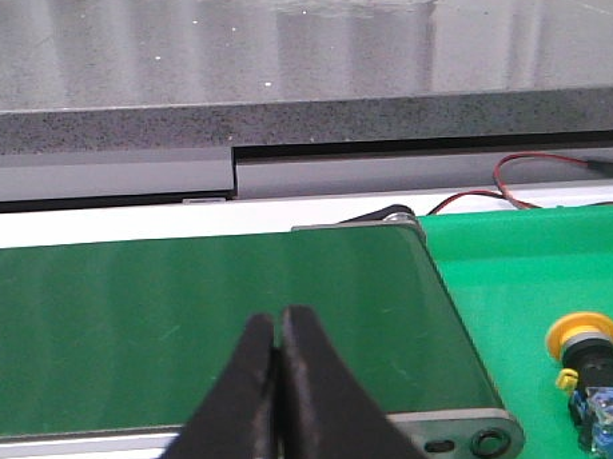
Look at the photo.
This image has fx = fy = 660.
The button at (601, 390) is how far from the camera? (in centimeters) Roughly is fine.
I'd say 33 cm.
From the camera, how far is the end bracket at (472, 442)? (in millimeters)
Depth: 266 mm.
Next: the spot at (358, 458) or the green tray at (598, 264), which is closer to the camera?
the spot at (358, 458)
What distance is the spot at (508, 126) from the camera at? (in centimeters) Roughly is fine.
That's 55 cm.
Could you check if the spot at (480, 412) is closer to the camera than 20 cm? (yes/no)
no
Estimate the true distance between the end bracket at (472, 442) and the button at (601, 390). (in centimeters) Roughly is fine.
Looks like 10 cm.
